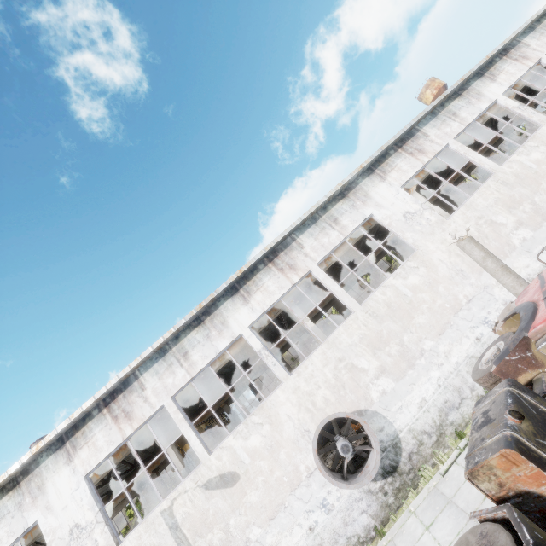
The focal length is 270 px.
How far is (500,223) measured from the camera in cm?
1205

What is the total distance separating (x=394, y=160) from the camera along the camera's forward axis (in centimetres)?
1379

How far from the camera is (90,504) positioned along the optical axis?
9.91 metres

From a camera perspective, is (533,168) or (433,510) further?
(533,168)

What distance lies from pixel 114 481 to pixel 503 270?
32.4 m

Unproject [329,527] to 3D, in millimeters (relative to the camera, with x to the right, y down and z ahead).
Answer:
(1870, 8395, 9000)

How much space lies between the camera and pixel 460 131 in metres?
14.0

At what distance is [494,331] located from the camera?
6.44m

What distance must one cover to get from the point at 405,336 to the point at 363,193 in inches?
273

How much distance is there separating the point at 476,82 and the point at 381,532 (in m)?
21.2

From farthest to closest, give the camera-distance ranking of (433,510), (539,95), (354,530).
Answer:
(539,95)
(354,530)
(433,510)

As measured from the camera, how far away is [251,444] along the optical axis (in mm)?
10070

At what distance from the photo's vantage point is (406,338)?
10.8m

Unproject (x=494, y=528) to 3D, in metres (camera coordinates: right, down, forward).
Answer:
(2.24, 2.58, 2.76)

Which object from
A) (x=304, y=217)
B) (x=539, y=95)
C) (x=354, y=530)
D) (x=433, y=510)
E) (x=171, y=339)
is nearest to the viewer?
(x=433, y=510)

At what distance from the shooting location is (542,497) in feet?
9.59

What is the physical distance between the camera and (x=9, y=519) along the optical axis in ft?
32.8

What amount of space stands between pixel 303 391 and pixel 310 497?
335 centimetres

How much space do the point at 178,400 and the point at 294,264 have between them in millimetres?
8905

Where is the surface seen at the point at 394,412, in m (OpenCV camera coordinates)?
(4.43, 5.09, 9.95)

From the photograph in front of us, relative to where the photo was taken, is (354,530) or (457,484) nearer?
(457,484)

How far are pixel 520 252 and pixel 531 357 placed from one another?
30.9 feet

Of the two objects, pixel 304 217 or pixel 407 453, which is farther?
pixel 304 217
